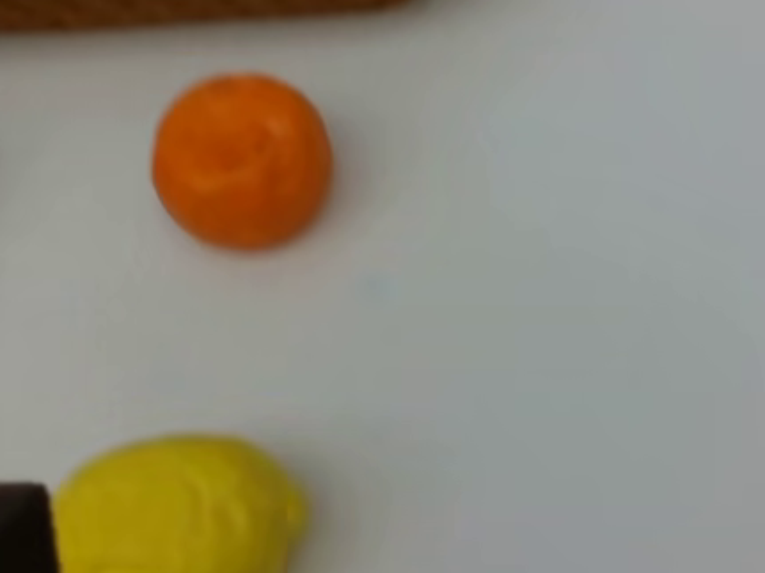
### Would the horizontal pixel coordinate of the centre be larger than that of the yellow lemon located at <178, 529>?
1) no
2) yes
2

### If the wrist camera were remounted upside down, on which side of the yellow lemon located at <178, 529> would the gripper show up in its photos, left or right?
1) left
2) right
1

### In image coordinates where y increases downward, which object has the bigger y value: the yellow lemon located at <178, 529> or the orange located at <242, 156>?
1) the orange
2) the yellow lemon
2

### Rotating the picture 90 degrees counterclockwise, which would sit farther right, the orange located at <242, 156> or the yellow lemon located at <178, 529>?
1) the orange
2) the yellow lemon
2

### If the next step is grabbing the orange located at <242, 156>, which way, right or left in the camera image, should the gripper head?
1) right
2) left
2

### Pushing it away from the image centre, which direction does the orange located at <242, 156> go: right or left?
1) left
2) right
1

